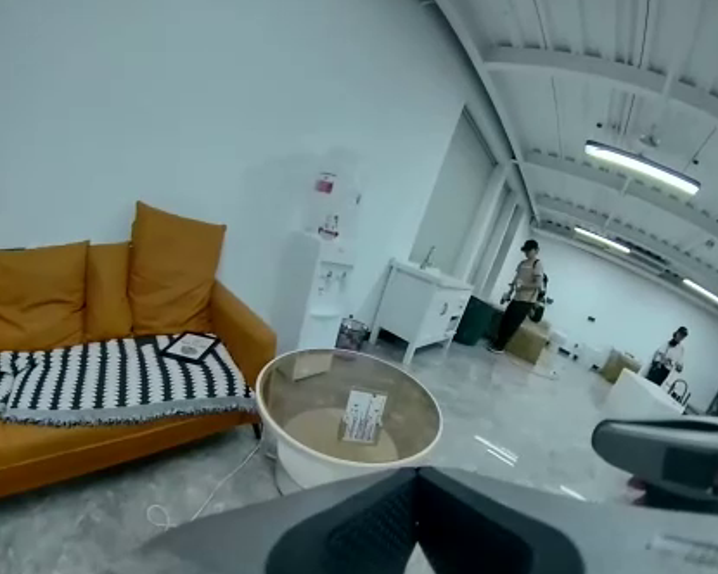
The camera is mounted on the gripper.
How much farther point (x=493, y=255) is than point (x=346, y=208) from the camera: 2.5 m.
How much farther point (x=469, y=173) is than point (x=341, y=121) from the camera: 1.4 m.
How much farther point (x=476, y=123) is than point (x=163, y=332) from the camera: 1.6 m.
The z-distance from the camera to point (x=168, y=324) is 0.9 m.
Measured in 3D, the distance from point (x=341, y=121) to point (x=476, y=123) is 1.9 m.
Point (x=493, y=255) and point (x=469, y=173) are 1.6 m apart.
The actual distance between point (x=168, y=324) and point (x=346, y=208) is close to 1.0 m.
